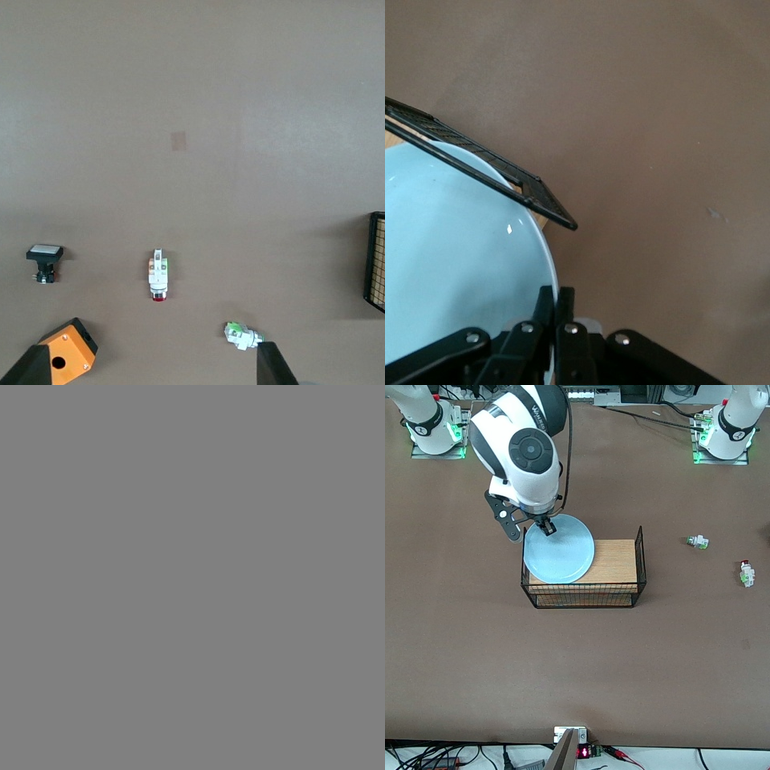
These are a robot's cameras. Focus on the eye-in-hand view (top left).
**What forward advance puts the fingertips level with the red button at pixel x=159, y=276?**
39.1 centimeters

